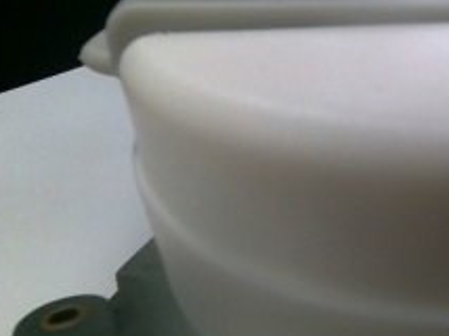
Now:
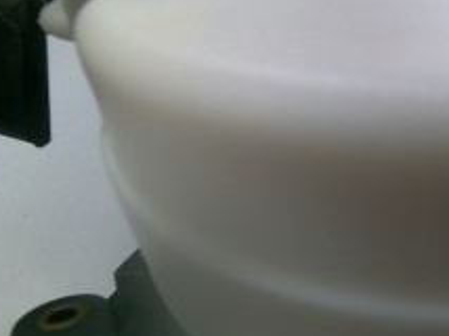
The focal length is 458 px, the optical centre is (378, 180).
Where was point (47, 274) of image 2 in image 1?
[16, 277]
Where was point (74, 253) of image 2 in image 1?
[38, 261]
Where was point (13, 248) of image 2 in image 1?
out of view
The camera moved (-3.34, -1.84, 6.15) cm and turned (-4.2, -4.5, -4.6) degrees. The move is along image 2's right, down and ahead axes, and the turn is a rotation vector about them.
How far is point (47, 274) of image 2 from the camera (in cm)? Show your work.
In image 1: (16, 277)
Lens distortion: too large to triangulate
Depth by eye: about 16.9 cm
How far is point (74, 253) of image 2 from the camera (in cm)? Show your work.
In image 1: (38, 261)
Lens distortion: too large to triangulate
Depth by eye: about 17.8 cm
